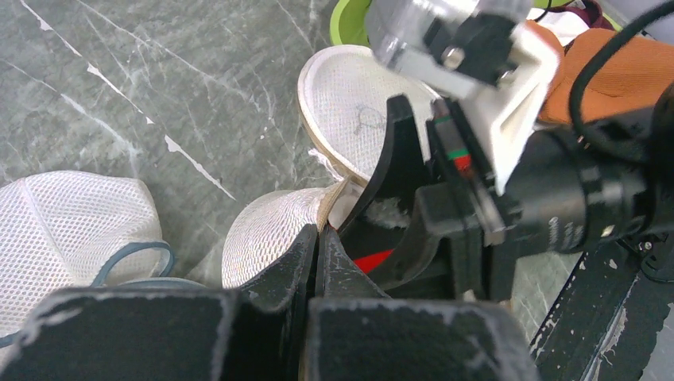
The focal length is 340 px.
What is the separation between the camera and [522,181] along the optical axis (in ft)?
0.453

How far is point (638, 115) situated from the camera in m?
0.145

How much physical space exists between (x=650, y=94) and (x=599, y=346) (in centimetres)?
26.2

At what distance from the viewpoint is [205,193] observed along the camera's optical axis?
0.344 meters

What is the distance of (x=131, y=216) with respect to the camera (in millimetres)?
285

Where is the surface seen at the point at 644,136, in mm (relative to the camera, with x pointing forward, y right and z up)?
(136, 124, 22)

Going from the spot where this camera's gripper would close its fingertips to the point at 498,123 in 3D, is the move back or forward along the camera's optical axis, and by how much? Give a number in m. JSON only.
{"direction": "back", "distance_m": 0.037}

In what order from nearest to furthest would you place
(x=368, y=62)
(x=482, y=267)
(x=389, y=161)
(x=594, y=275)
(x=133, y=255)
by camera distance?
(x=482, y=267), (x=389, y=161), (x=133, y=255), (x=368, y=62), (x=594, y=275)

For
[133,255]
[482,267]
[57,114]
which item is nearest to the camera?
[482,267]

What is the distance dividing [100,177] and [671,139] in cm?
35.8

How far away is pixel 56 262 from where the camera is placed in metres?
0.276

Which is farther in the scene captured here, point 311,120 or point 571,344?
point 571,344

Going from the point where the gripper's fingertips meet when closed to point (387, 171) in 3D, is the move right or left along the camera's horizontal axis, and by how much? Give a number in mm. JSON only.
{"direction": "right", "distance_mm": 32}

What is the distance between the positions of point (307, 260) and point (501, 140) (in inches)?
3.02

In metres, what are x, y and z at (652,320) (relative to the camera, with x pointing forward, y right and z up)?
(0.383, 0.357, -0.144)

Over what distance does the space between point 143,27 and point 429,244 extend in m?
0.414

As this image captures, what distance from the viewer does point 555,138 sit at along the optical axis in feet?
0.481

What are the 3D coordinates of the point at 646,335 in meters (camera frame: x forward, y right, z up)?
(0.377, 0.344, -0.158)

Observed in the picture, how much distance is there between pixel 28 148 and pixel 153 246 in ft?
0.617

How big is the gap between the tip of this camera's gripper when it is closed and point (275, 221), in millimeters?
85

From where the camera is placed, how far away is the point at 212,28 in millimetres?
397

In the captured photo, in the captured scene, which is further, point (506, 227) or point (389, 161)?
point (389, 161)

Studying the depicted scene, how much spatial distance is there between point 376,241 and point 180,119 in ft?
0.870

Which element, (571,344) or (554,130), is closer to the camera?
(554,130)

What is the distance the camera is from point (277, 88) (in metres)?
0.390

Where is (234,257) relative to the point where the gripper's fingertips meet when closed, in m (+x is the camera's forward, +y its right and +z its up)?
(0.092, -0.066, -0.028)

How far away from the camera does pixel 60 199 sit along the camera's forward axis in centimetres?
28.2
